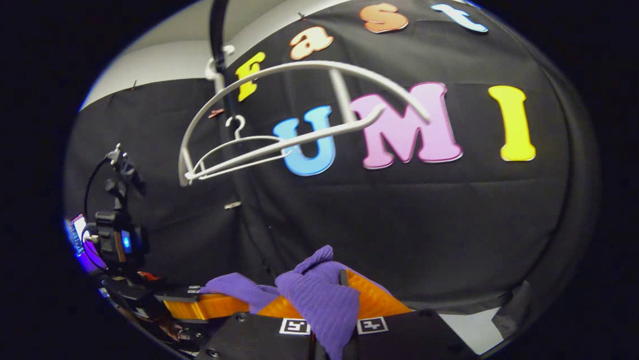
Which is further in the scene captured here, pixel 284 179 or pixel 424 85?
pixel 284 179

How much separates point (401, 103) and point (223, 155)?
1.057m

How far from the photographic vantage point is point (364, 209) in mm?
665

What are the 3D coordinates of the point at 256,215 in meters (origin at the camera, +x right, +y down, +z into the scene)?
(-0.395, 0.245, 1.060)

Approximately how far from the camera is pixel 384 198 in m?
0.611

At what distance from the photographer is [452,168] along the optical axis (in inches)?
17.88

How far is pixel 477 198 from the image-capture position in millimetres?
415

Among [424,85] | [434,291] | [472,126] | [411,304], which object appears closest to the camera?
[472,126]

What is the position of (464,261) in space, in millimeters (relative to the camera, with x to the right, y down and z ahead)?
(548, 346, 455)

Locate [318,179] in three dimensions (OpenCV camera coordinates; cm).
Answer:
(-0.4, -0.4, 75.6)

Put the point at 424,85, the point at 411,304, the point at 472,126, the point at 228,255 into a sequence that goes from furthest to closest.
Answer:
the point at 228,255 → the point at 411,304 → the point at 424,85 → the point at 472,126

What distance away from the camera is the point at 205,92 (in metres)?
0.964

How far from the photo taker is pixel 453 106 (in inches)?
15.86

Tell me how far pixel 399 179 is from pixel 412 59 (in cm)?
49.9

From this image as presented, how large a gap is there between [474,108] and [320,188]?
684 millimetres

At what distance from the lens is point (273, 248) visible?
107.6cm

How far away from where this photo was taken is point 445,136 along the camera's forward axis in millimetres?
441

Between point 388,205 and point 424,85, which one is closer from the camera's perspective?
point 424,85

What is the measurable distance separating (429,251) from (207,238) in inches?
46.68

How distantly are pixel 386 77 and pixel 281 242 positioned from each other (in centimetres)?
107.6

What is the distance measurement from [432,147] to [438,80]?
267mm

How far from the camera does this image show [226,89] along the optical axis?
0.164 metres

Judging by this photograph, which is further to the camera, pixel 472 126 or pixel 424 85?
pixel 424 85
